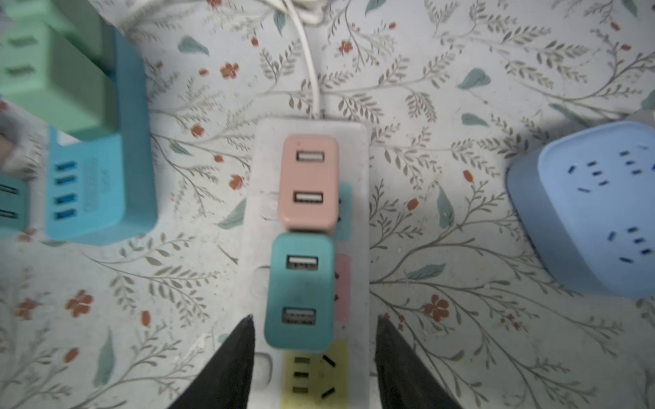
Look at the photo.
Prompt: If the green plug at pixel <51, 80> is to end up where the white power strip at pixel <262, 226> is now, must it go left or right in the camera view?
A: left B: right
Response: B

Prompt: If the green plug at pixel <51, 80> were pushed a little toward the right edge of the frame, would it get farther from the centre?
A: yes B: no
Response: B

